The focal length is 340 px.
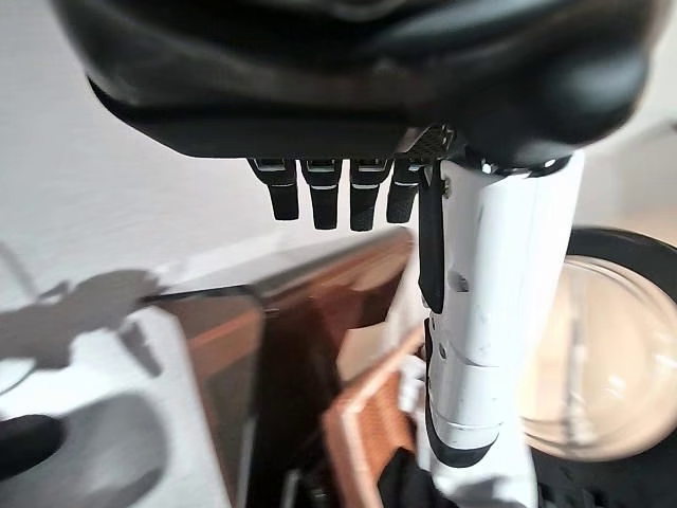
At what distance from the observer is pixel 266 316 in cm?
28.1

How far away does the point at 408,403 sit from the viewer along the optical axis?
0.399 meters

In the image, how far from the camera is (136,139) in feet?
2.024

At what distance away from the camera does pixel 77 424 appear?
1.468 feet
